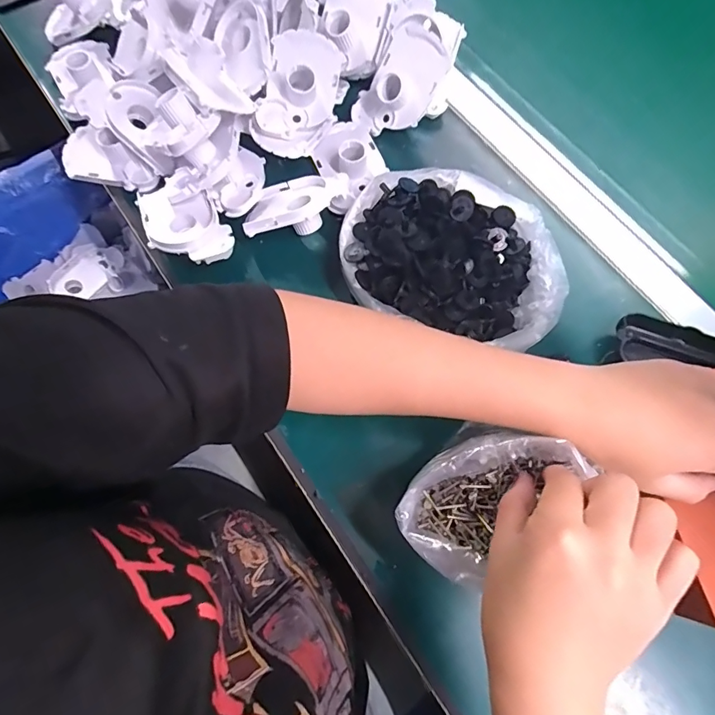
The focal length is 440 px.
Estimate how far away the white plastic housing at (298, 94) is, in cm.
42.8
